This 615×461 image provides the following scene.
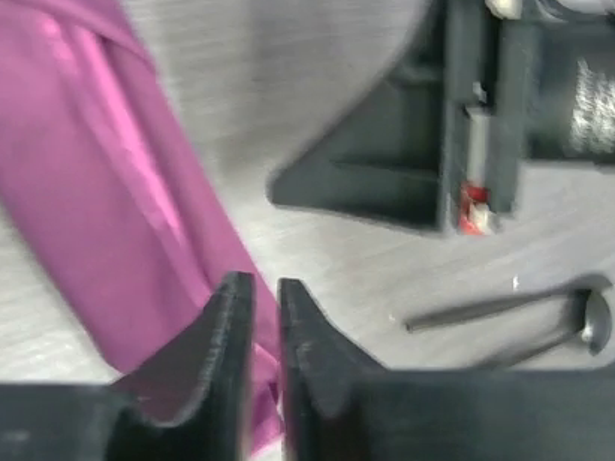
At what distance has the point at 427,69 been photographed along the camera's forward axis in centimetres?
21.4

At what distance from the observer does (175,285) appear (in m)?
0.28

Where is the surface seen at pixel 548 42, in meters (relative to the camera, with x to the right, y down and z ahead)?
(0.084, -0.066, 0.207)

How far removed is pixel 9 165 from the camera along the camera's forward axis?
9.58 inches

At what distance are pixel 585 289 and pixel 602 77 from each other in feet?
0.98

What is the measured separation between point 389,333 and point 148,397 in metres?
0.31

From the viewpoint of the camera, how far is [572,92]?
0.676ft

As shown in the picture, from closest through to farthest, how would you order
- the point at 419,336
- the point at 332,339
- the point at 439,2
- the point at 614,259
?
the point at 332,339 → the point at 439,2 → the point at 419,336 → the point at 614,259

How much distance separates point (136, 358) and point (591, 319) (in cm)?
34.8

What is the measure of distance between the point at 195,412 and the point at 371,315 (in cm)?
30.5

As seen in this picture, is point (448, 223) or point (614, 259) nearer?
point (448, 223)

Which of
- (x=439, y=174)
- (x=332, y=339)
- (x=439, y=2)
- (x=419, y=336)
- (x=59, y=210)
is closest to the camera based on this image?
(x=332, y=339)

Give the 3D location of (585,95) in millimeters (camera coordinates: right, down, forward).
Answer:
(96, -47, 205)

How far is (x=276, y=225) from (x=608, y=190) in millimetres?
294

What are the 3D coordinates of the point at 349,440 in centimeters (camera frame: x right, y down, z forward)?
(0.3, 1.6, 4.6)

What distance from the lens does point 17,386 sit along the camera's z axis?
1.33 inches

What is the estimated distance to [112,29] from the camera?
0.827ft

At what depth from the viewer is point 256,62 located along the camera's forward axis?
0.31 metres

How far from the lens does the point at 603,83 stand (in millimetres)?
204

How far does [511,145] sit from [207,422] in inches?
6.77

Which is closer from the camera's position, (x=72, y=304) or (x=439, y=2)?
(x=439, y=2)

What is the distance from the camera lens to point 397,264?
0.37 meters
